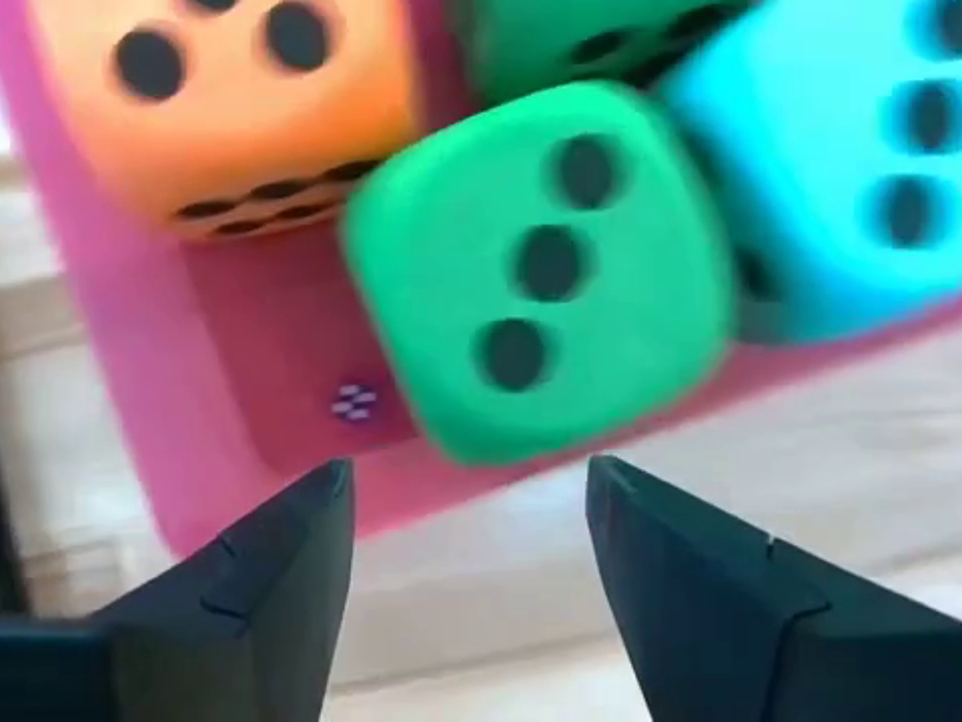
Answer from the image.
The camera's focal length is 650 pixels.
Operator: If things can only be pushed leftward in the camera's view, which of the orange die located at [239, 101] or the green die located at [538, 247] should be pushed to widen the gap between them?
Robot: the orange die
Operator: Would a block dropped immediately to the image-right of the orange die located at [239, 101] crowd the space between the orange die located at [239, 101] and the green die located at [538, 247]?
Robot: yes
